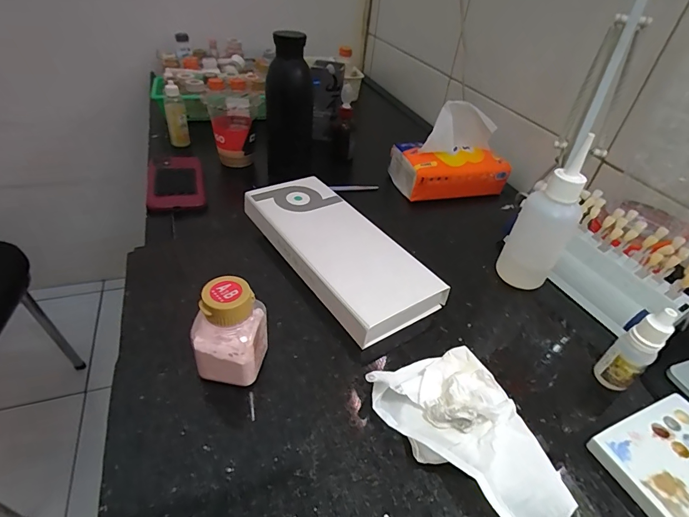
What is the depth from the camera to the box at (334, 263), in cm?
38.1
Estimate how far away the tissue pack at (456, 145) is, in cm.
63.2
